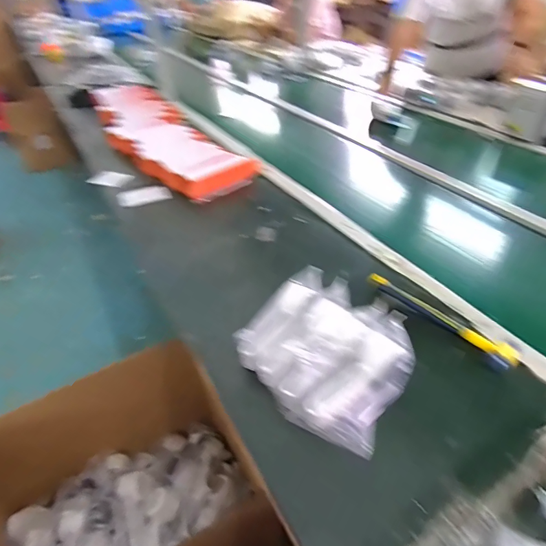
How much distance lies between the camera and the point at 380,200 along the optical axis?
206.8cm

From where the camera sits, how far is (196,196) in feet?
3.360

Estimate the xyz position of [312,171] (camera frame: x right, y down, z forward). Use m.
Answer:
(0.237, -0.607, 2.394)

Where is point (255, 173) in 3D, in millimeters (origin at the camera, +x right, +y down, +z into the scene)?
(-48, -266, 1075)

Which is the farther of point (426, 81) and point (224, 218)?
point (426, 81)

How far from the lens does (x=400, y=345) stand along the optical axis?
1.815 ft

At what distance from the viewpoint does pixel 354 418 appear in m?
0.506

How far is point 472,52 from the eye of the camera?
1.562 meters

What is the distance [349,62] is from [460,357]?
1737mm

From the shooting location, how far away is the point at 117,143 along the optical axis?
1232 mm

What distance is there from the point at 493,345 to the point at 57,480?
2.961 feet

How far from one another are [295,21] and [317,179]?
2.805 feet

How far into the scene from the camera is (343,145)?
2318 mm

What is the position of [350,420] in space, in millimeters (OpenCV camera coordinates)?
(98, 185, 506)

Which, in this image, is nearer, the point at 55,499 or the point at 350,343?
the point at 350,343

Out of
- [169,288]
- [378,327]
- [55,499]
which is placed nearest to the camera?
[378,327]

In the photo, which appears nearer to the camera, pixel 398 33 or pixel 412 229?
pixel 398 33

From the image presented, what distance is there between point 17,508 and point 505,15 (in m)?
2.024

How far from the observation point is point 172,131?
124.2 centimetres

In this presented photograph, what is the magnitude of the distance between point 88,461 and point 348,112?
2144 mm

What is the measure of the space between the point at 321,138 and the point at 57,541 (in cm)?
218.0

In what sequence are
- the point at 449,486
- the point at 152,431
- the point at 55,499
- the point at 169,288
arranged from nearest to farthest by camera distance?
the point at 449,486
the point at 55,499
the point at 152,431
the point at 169,288

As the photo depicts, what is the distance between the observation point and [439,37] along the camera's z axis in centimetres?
155.7
